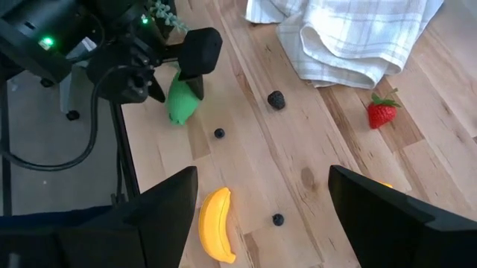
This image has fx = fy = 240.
To place a cup beside the red strawberry located at 381,108 on the side away from the berry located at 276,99, should it go right or left of the red strawberry located at 381,108 in the image?
A: right
B: left
-> A: right
If a horizontal line swept down the image from its top edge, which would it touch first, the banana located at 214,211 or the red strawberry located at 381,108?
A: the banana
B: the red strawberry
-> B: the red strawberry
If the gripper drifted off the red strawberry located at 381,108 and ended up over the berry, which way did it drift, right or left?
A: left
B: right
-> A: left
Printing this photo line by line beginning at the top, would the red strawberry located at 381,108 start printing earlier than the banana?
A: yes
B: no
-> A: yes
